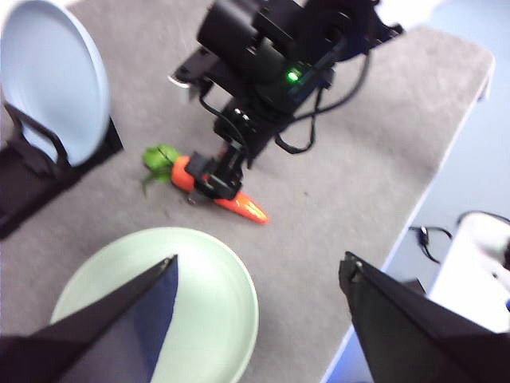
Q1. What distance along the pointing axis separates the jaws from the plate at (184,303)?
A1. approximately 8.0 inches

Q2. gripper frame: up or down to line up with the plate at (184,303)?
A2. down

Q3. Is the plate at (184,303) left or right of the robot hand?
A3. left

